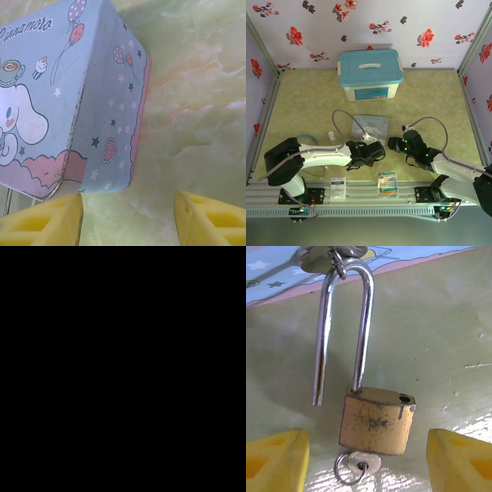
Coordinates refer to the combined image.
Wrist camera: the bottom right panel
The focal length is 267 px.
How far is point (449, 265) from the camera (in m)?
0.13
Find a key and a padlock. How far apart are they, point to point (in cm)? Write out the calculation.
Key: pixel (362, 463), depth ≈ 12.6 cm
Padlock: pixel (377, 420), depth ≈ 11.0 cm
Difference in the image plane ≈ 2.6 cm
Depth difference = 12.6 − 11.0 = 1.6 cm
Distance = √(difference in the image plane² + depth difference²) = √(2.6² + 1.6²) = 3.1 cm
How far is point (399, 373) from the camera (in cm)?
12.7
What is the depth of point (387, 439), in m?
0.11
